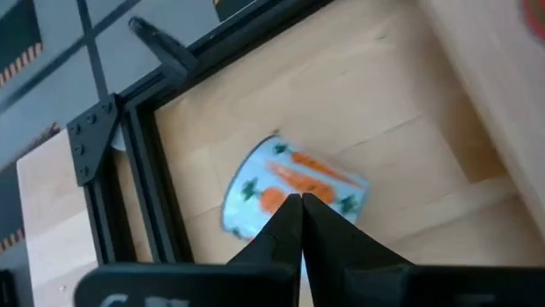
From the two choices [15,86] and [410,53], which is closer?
[410,53]

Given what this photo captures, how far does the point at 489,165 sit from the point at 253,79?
0.539 feet

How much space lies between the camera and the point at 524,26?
12.3 cm

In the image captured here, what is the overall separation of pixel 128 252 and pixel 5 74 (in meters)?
2.788

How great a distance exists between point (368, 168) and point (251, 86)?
4.21 inches

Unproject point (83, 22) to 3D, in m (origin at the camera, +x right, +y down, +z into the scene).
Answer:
(-1.245, -0.860, 1.859)

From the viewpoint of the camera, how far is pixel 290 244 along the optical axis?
6.6 centimetres

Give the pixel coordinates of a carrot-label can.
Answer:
(291, 189)

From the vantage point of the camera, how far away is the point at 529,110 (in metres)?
0.120

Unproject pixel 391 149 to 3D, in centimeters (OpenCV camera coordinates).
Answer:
(7.5, -0.2, 17.9)

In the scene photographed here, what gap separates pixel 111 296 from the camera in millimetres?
36

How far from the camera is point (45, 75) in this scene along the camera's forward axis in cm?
195.9

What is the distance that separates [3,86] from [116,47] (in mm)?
1193

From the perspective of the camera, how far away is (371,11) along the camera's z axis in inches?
7.66

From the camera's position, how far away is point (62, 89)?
1.857 meters

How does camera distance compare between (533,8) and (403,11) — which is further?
(403,11)

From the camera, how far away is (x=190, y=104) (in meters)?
0.241

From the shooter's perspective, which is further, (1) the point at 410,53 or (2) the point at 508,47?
(1) the point at 410,53
